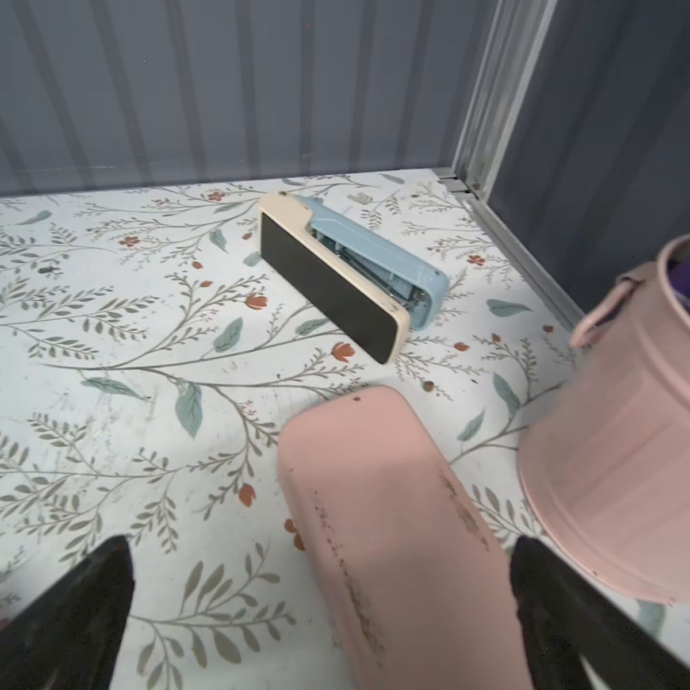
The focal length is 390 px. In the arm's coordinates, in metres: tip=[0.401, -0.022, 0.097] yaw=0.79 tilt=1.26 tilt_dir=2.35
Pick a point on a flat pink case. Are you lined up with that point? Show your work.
Flat pink case: at (390, 507)
Where the gripper would land if it went straight down: (317, 638)
Offset right in the image ≈ 0.027 m
Offset up in the image ≈ 0.037 m
Image right, in the arm's axes = (cos(yaw), sin(yaw)) = (cos(0.79), sin(0.79)) = (0.704, 0.710)
Image up, in the arm's axes = (-sin(yaw), cos(yaw)) = (-0.710, 0.704)
Move = offset right × image right + offset up × image up = 0.027 × (0.704, 0.710) + 0.037 × (-0.710, 0.704) = (-0.007, 0.045) m
Target = tip + move = (0.401, -0.022) + (-0.007, 0.045) = (0.394, 0.023) m
Distance to move = √((-0.007)² + 0.045²) = 0.046 m
Lined up (within 0.02 m)? 0.046 ≥ 0.02, so no
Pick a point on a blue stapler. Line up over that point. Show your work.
Blue stapler: at (347, 275)
Where the gripper would land if it went straight down: (317, 638)
Offset right in the image ≈ 0.012 m
Offset up in the image ≈ 0.168 m
Image right, in the arm's axes = (cos(yaw), sin(yaw)) = (cos(0.79), sin(0.79)) = (0.704, 0.710)
Image up, in the arm's axes = (-sin(yaw), cos(yaw)) = (-0.710, 0.704)
Move = offset right × image right + offset up × image up = 0.012 × (0.704, 0.710) + 0.168 × (-0.710, 0.704) = (-0.111, 0.127) m
Target = tip + move = (0.401, -0.022) + (-0.111, 0.127) = (0.290, 0.105) m
Distance to move = √((-0.111)² + 0.127²) = 0.169 m
Lined up to begin with (within 0.02 m)? 0.169 ≥ 0.02, so no
